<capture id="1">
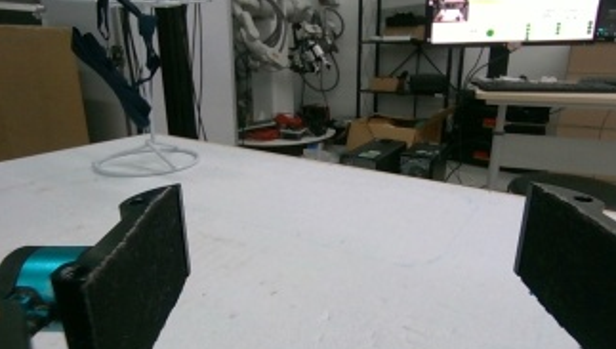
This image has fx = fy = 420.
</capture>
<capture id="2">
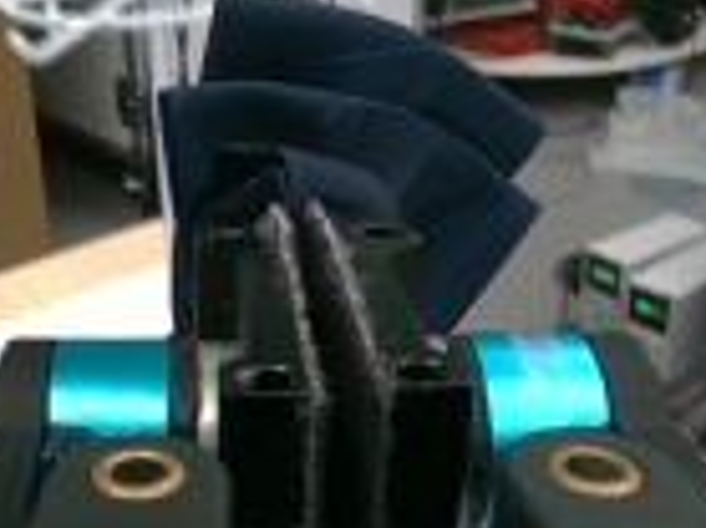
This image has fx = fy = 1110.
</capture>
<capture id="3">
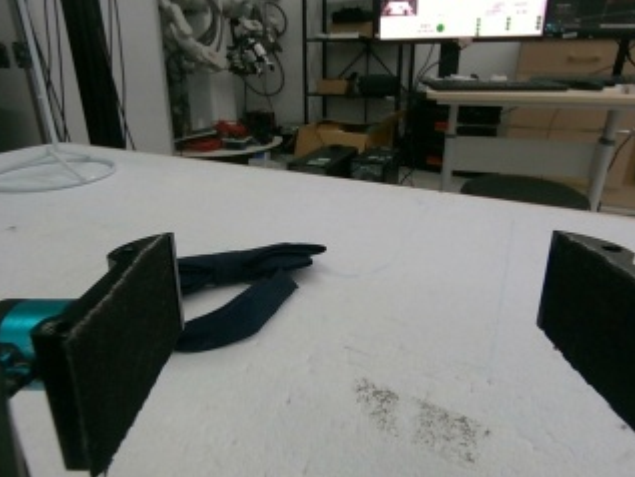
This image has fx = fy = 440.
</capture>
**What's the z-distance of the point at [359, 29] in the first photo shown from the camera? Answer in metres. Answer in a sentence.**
I'd say 3.27 metres.

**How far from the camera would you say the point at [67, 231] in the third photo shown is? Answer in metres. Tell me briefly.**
0.35 metres or so.

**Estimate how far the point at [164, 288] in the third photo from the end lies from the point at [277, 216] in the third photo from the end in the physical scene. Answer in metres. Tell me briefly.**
Best guess: 0.30 metres.

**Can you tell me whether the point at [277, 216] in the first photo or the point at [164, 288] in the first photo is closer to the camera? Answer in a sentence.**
The point at [164, 288] in the first photo is in front.

